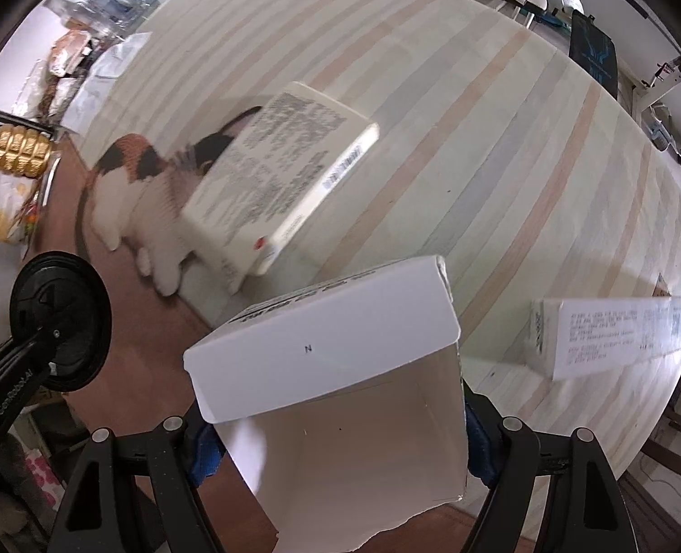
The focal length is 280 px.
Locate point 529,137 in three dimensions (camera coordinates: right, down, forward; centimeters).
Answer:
(14.4, -10.9, 15.9)

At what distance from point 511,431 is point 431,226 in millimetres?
138

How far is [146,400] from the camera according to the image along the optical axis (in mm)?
187

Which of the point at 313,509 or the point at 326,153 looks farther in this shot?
the point at 326,153

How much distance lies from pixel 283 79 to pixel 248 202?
0.105 meters

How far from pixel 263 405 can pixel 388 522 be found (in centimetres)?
6.2

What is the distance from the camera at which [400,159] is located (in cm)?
17.7

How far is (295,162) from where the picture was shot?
16.8 centimetres

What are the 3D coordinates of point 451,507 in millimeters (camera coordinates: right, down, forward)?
(98, 199, 167)

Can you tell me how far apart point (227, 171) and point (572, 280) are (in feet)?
0.867

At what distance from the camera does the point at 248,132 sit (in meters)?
0.171

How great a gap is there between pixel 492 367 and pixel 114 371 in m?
0.322

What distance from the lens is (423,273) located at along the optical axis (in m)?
0.061

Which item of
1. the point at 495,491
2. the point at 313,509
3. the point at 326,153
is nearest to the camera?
the point at 495,491

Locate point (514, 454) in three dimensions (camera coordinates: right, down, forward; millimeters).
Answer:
(46, 46, 51)

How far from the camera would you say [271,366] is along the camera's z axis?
0.061m

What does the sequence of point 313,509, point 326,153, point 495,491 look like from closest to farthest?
point 495,491 → point 313,509 → point 326,153

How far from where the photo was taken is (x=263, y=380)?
6.1 cm

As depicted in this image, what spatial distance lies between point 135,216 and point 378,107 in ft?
0.706

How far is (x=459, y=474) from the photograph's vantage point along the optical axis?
7.0cm

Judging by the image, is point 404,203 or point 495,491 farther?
point 404,203

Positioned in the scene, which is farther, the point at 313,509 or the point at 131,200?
the point at 131,200

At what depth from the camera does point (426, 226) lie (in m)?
0.176
